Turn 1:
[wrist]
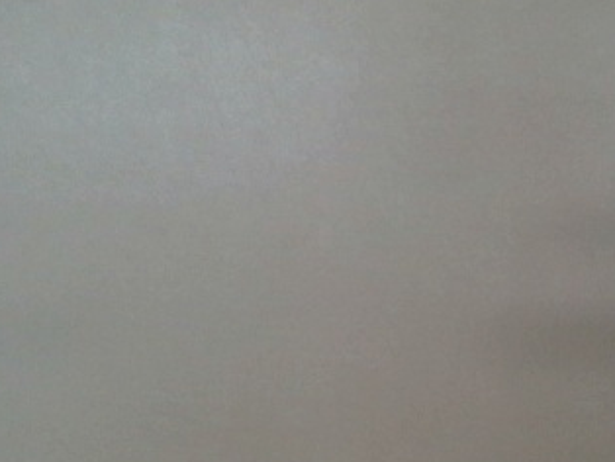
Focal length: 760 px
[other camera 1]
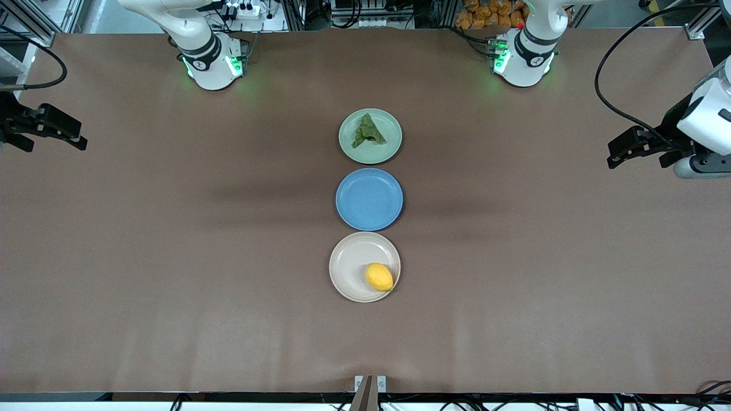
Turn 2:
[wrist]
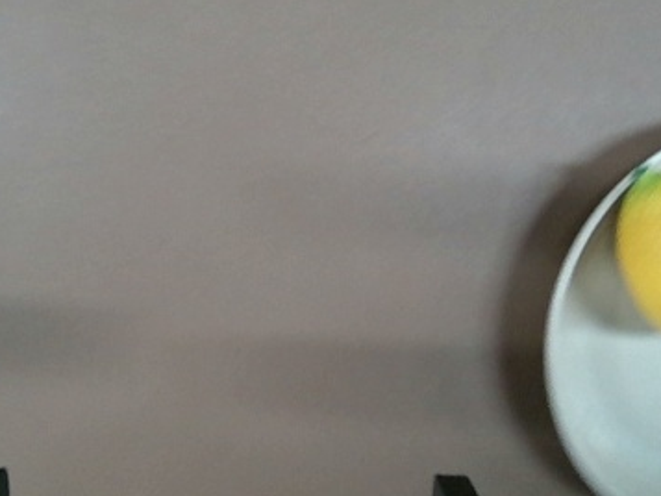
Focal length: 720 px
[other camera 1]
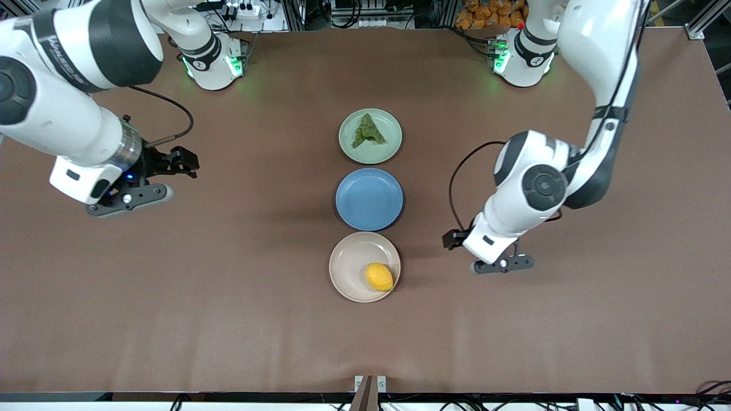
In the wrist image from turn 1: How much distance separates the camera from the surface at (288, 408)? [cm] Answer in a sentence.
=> In camera coordinates, the surface at (288, 408) has a depth of 60.9 centimetres.
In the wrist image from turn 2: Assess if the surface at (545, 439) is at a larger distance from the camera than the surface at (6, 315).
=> yes
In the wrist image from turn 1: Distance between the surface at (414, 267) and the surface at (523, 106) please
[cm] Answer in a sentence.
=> The straight-line distance between the surface at (414, 267) and the surface at (523, 106) is 14.8 centimetres.
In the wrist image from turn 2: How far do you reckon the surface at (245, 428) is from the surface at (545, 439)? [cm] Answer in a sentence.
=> In the real scene, the surface at (245, 428) and the surface at (545, 439) are separated by 14.0 centimetres, point to point.
